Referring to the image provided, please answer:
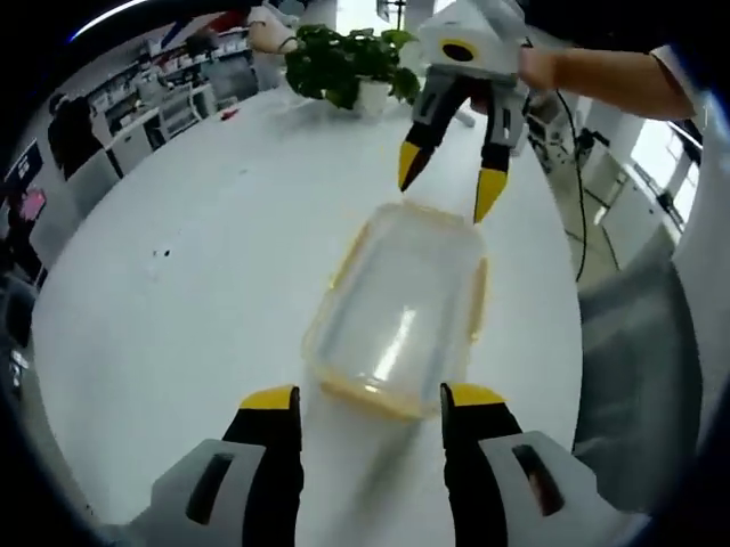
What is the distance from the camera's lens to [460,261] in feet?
0.937

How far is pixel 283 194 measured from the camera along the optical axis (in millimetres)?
338

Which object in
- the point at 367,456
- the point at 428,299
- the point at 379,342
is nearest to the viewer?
the point at 367,456

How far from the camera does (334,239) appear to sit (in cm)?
29.0

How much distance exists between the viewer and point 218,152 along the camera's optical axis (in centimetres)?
43.6

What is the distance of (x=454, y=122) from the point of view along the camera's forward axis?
620 mm

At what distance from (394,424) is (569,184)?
3604 mm

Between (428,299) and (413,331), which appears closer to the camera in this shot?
(413,331)

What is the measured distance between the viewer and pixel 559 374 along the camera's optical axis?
0.203 metres

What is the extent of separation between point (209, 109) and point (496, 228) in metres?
2.986

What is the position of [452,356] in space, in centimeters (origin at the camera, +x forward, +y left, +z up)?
(21.7, -7.8, -7.9)

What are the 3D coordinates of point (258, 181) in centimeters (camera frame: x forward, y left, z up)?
(35.7, 19.1, 15.7)

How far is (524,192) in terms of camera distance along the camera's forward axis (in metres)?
0.413

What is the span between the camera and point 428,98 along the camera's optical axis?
17.4cm

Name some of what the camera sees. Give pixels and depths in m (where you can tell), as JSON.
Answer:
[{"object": "clear plastic food container", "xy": [402, 315]}, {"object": "white round table", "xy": [205, 285], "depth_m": 0.238}, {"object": "potted green plant", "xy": [348, 68], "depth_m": 0.413}]

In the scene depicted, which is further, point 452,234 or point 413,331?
point 452,234

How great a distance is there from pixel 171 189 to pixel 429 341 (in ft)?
1.787

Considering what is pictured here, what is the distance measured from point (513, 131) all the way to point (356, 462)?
0.981ft
